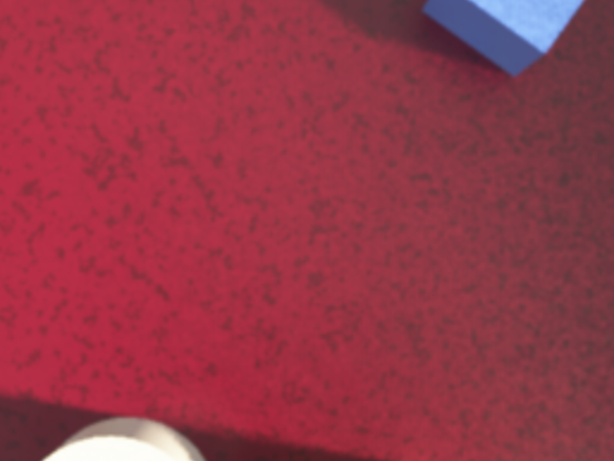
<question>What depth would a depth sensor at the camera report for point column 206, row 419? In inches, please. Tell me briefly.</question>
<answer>From where the picture was taken, point column 206, row 419 is about 8.1 inches away.</answer>
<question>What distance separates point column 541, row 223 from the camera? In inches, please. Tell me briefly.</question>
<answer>The camera is separated from point column 541, row 223 by 8.2 inches.</answer>
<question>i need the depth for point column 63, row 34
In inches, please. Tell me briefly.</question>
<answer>The z-distance from the camera to point column 63, row 34 is 8.1 inches.</answer>
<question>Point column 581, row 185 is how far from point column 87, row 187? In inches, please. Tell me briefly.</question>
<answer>The Euclidean distance from point column 87, row 187 to point column 581, row 185 measures 3.8 inches.</answer>
